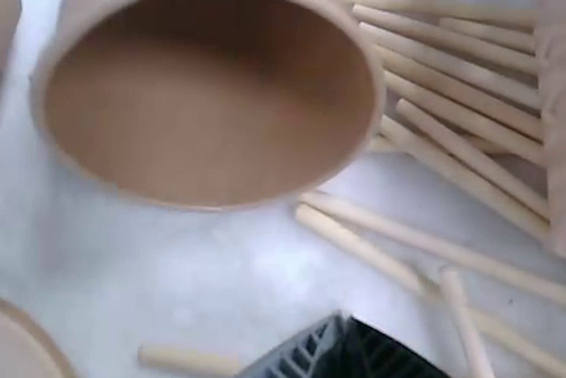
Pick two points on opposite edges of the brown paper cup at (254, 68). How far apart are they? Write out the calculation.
Physical span ≈ 6.1 cm
Edges: (38, 68), (379, 68)
Span in pixels = 379 - 38 = 341 px
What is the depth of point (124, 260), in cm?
15.1
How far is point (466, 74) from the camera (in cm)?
15.7
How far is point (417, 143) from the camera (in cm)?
15.3
